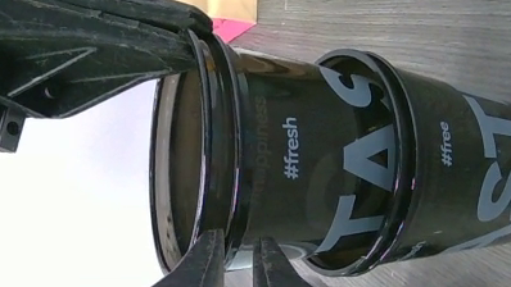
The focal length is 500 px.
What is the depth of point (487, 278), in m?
0.245
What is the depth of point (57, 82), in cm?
20.9
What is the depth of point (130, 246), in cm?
84.1
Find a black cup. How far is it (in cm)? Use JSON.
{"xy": [311, 156], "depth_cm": 15.7}
